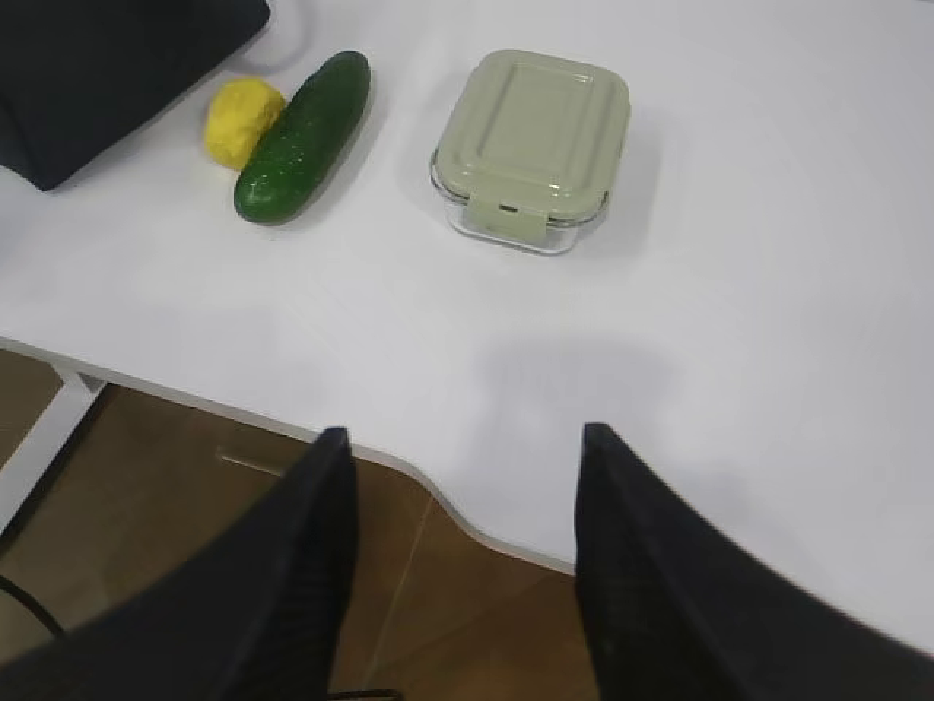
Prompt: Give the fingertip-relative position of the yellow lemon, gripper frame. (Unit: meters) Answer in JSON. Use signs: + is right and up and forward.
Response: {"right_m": -0.131, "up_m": 0.009, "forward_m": 0.385}

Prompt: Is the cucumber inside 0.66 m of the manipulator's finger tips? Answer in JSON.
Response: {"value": true}

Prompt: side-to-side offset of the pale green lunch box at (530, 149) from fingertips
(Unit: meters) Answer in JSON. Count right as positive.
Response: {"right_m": 0.047}

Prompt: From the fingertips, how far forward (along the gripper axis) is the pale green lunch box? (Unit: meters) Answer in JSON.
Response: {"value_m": 0.337}

